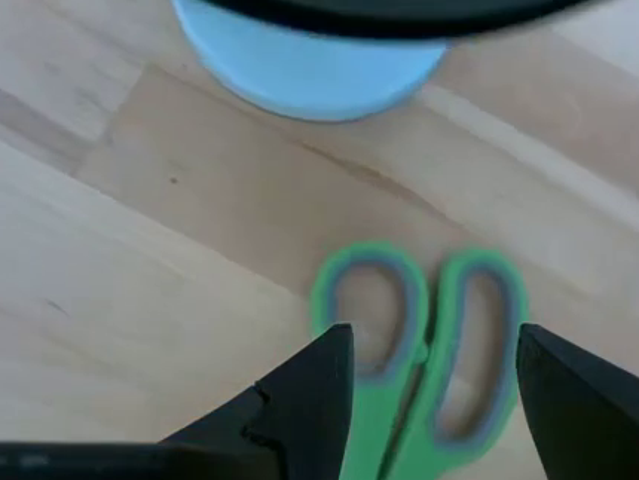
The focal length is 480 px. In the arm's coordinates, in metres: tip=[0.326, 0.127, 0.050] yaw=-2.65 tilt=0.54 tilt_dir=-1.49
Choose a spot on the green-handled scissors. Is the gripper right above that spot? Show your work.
Green-handled scissors: pixel (385, 479)
Spot straight below the gripper: (369, 340)
Offset right in the picture ≈ 0.004 m
Offset up in the picture ≈ -0.045 m
Picture right, in the arm's axes = (cos(yaw), sin(yaw)) = (cos(-2.65), sin(-2.65)) = (-0.882, -0.472)
Picture up, in the arm's axes = (-sin(yaw), cos(yaw)) = (0.472, -0.882)
Move = offset right * picture right + offset up * picture up = 0.004 * (-0.882, -0.472) + (-0.045) * (0.472, -0.882) = (-0.025, 0.038) m
Goal = tip + move = (0.326, 0.127) + (-0.025, 0.038) = (0.301, 0.165) m
Distance to move = sqrt((-0.025)^2 + 0.038^2) = 0.045 m
Lined up (within 0.02 m)? 0.045 >= 0.02, so no
